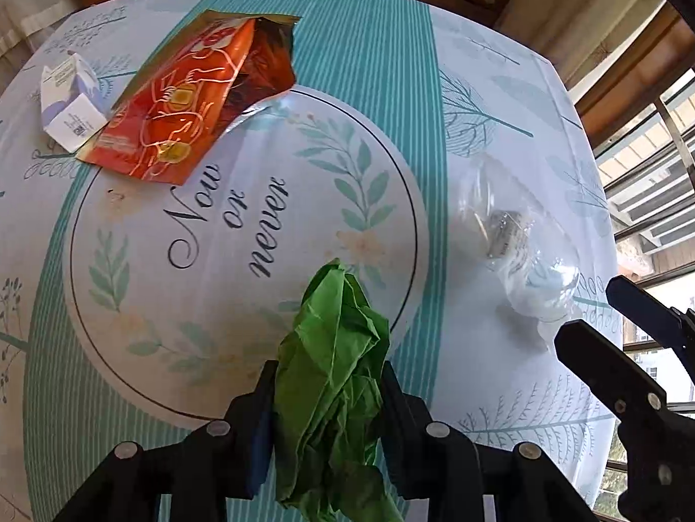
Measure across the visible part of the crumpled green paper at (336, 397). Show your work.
True size ~ 3.4 cm
Endpoints: (273, 402), (381, 394)
Size in the image = sqrt((381 - 273)**2 + (402 - 394)**2) = 108 px
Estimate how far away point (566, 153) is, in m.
0.19
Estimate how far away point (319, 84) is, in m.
0.17
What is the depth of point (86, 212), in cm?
13.7
